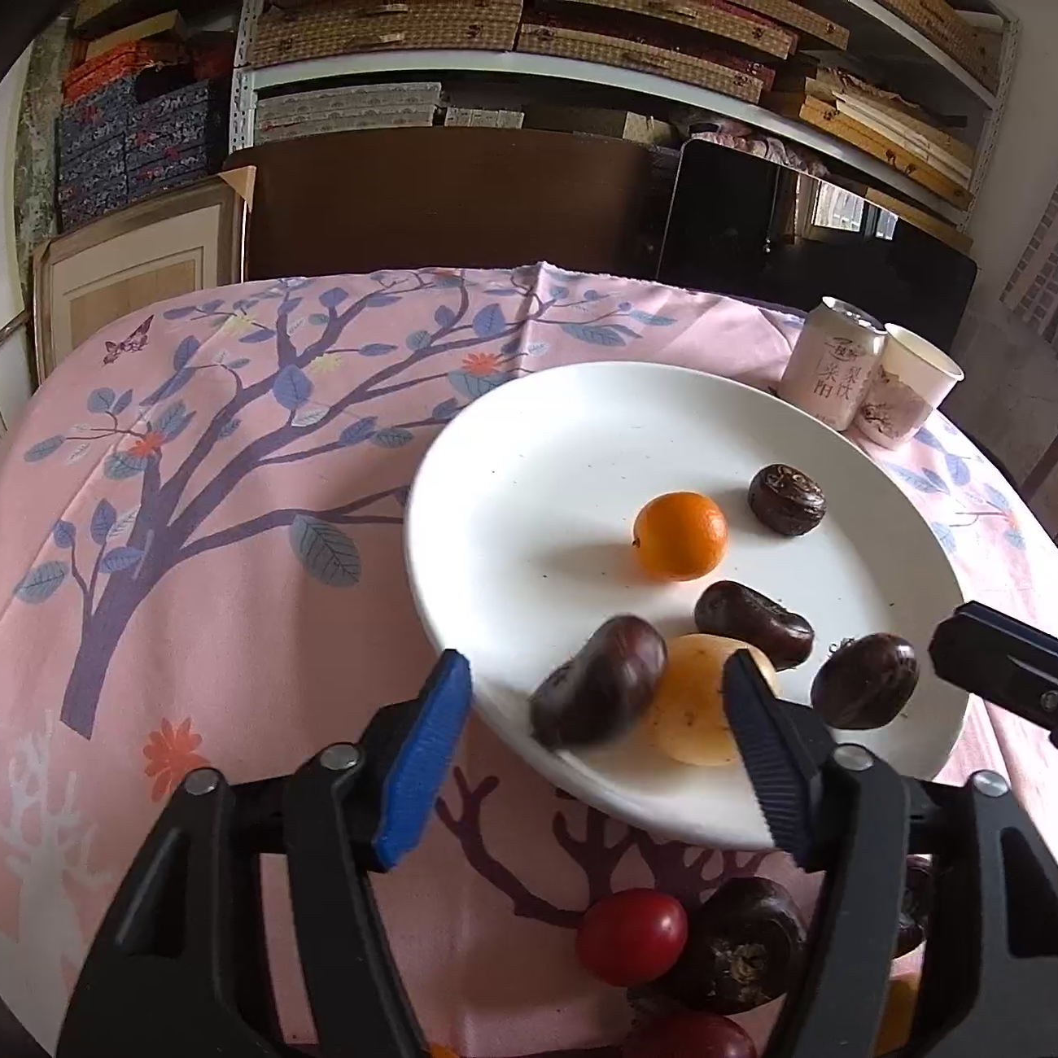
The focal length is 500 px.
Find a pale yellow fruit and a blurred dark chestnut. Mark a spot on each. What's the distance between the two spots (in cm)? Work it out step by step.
Pale yellow fruit: pixel (696, 709), depth ≈ 13.4 cm
Blurred dark chestnut: pixel (602, 690), depth ≈ 11.9 cm
Gap across the image ≈ 2.9 cm
Depth gap = 13.4 − 11.9 = 1.5 cm
Distance = √(gap across the image² + depth gap²) = √(2.9² + 1.5²) = 3.3 cm
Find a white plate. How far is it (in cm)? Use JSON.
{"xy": [537, 456], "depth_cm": 24.1}
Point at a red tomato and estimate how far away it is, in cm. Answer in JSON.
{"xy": [632, 937], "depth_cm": 9.8}
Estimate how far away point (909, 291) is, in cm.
103.4
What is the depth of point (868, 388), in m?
0.327
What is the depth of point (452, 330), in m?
0.334
